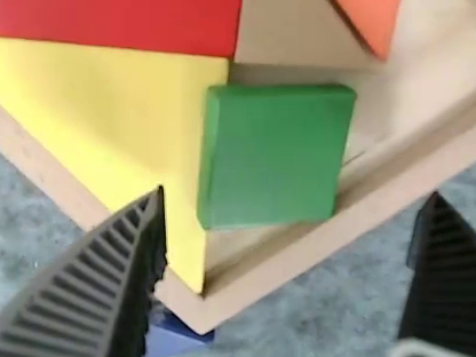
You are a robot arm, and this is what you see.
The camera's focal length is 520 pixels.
Query: Would tapping the yellow triangle from the right move it closer to the middle of the image?
Result: no
Query: An arm moving in from the image's left side grabs the first object it reaches horizontally. Which is it, the yellow triangle or the green square?
Result: the yellow triangle
